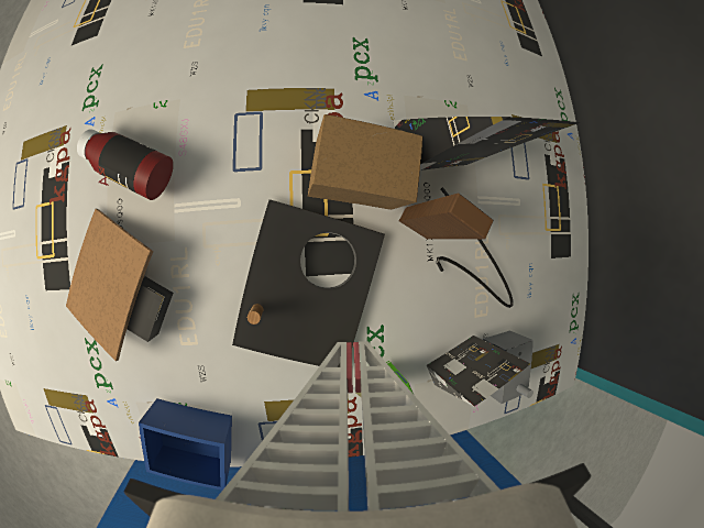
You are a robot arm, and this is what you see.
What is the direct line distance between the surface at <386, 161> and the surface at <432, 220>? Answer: 6.0 cm
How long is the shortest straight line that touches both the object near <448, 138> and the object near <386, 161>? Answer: 0.5 cm
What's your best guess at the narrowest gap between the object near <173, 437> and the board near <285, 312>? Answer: 8.5 cm
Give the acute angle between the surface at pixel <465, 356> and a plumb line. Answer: 0 deg
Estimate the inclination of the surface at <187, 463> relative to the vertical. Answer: 0 deg
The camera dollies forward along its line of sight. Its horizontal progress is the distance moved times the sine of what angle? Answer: 12 deg
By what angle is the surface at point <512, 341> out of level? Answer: 89 deg
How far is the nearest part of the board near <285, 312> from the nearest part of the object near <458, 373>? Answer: 9.1 cm
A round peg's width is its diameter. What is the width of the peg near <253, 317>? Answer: 1.1 cm
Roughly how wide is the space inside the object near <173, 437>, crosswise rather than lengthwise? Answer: 5.9 cm
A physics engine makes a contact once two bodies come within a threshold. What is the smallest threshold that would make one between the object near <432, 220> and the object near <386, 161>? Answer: 1.2 cm
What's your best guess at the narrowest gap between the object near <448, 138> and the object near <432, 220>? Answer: 3.6 cm
